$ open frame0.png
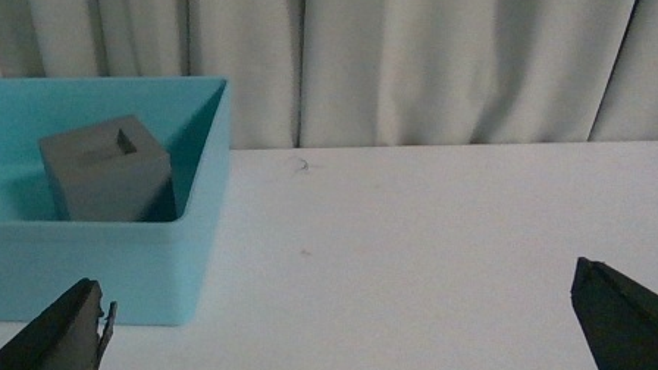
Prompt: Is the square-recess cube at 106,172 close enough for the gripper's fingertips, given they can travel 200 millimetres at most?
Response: no

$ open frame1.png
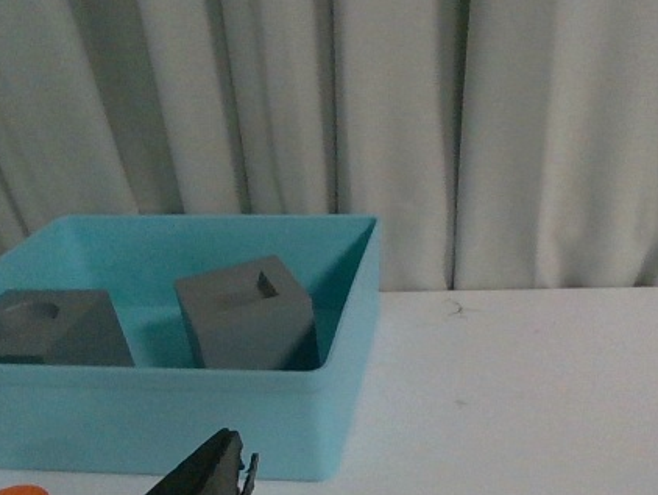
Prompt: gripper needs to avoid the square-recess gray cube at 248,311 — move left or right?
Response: right

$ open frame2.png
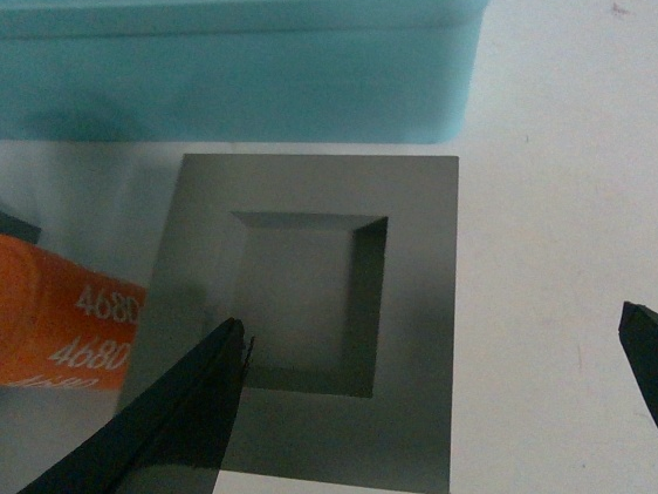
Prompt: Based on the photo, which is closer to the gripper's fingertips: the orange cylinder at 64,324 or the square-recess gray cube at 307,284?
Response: square-recess gray cube

